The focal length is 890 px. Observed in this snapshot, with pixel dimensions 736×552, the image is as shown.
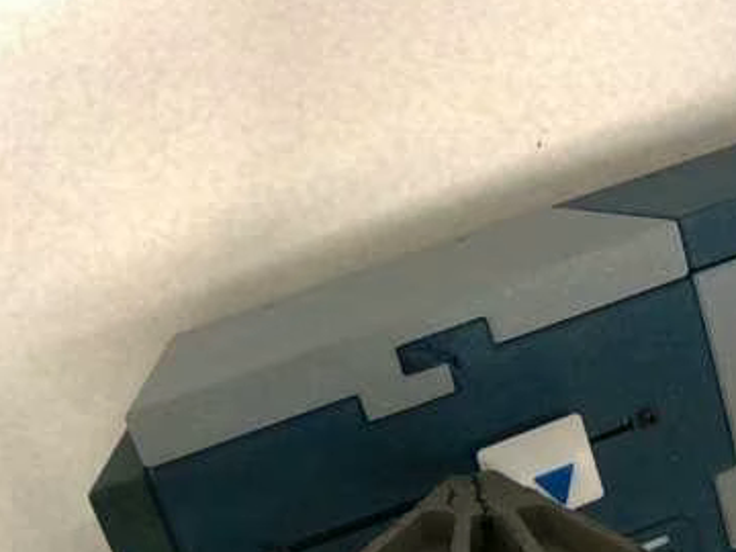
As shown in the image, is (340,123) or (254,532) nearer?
(254,532)

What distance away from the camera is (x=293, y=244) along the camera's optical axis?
233 millimetres

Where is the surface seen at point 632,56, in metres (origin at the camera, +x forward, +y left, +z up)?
(0.238, -0.071, 0.058)

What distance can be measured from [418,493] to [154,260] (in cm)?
10.9

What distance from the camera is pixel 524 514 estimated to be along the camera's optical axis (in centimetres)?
11.3

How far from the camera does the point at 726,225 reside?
0.505 ft

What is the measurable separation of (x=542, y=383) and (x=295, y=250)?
0.321ft

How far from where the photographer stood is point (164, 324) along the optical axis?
232mm

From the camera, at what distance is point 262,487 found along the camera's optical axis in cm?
14.9

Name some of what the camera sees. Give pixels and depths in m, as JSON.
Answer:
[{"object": "top slider", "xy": [553, 448], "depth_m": 0.152}]

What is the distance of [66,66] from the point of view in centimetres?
22.3

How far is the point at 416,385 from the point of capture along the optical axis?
0.150 metres

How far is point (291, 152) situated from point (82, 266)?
0.060 metres

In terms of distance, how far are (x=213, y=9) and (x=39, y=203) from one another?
64mm

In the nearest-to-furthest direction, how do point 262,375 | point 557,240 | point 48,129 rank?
point 262,375 < point 557,240 < point 48,129

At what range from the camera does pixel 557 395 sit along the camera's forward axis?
15.3 centimetres

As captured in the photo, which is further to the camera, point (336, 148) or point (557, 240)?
point (336, 148)

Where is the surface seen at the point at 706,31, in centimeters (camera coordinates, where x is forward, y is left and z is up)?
(23.9, -9.1, 6.5)
